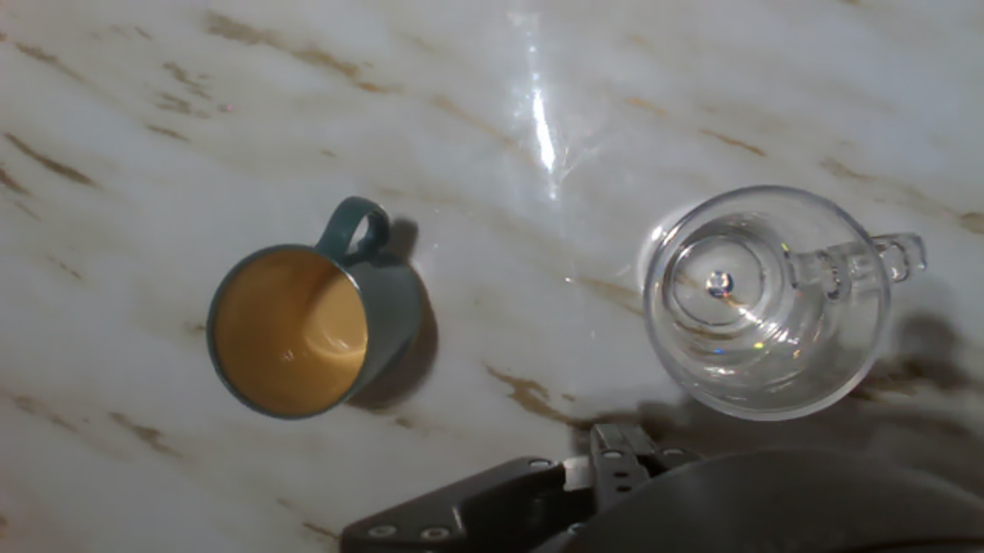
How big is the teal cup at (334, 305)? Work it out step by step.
True size ≈ 12.1 cm
Opposite edges: (219, 373), (406, 264)
Size in the image = √((406 - 219)² + (373 - 264)²) = 216 px
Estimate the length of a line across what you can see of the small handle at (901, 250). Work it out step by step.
True size ≈ 2.5 cm
Opposite edges: (895, 233), (910, 275)
Size in the image = √((910 - 895)² + (275 - 233)²) = 45 px
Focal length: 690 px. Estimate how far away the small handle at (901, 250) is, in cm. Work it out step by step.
Depth = focal length × true size / size in the image = 690 × 2.5 / 45 = 38.3 cm
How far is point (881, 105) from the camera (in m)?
0.38
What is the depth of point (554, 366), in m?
0.42
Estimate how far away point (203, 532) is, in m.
0.46
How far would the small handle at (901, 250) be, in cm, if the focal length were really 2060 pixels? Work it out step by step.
Depth = focal length × true size / size in the image = 2060 × 2.5 / 45 = 114.4 cm
